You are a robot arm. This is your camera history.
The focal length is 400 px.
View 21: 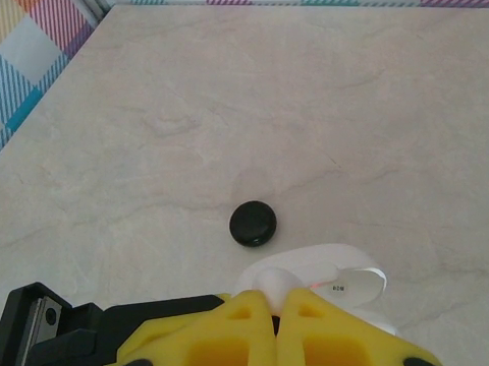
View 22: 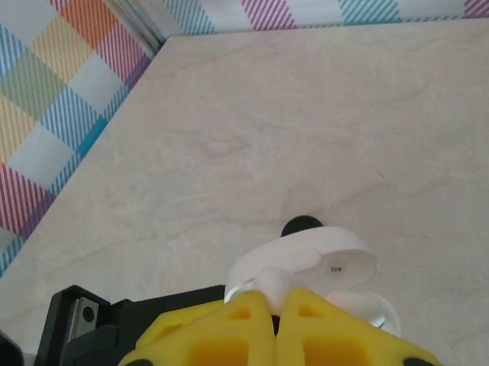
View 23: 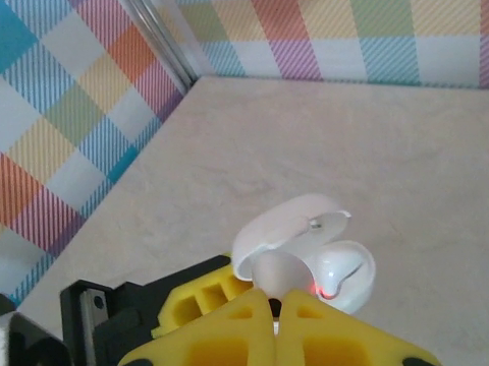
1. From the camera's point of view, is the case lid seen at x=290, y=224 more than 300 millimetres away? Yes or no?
no
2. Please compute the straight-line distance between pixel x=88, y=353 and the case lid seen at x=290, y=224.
approximately 96 millimetres
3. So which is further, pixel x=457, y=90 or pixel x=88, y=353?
pixel x=457, y=90
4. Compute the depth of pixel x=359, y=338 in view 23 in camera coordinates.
approximately 70 millimetres
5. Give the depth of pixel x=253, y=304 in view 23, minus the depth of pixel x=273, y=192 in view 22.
-406 millimetres
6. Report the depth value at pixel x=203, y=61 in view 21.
approximately 592 millimetres
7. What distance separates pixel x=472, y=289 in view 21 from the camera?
approximately 328 millimetres
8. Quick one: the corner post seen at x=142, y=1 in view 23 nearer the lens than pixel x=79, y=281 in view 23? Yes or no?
no
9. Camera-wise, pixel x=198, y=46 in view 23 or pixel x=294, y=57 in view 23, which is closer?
pixel x=294, y=57 in view 23
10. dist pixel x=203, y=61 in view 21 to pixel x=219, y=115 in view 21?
approximately 118 millimetres
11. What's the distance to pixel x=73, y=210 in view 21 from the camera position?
approximately 526 millimetres
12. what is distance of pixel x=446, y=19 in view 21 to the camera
approximately 480 millimetres
